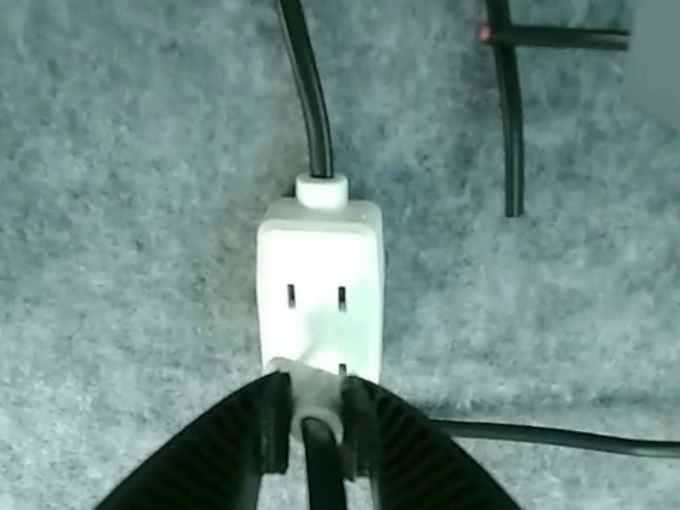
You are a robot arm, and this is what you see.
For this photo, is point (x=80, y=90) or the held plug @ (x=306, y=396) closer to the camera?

The held plug @ (x=306, y=396).

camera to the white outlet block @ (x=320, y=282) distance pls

0.145m.

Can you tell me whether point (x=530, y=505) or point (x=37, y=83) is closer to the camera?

Point (x=37, y=83).

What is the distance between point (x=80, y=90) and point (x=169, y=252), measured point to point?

0.044m.

